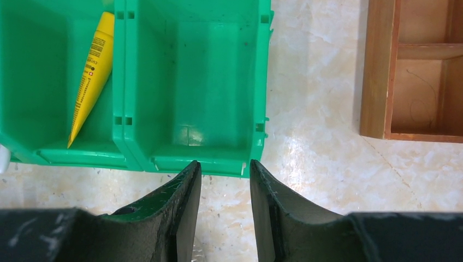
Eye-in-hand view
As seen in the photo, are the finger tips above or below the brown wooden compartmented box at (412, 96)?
below

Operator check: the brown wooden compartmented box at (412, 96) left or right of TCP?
right

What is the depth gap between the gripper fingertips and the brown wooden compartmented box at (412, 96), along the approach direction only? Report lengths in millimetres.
118 mm

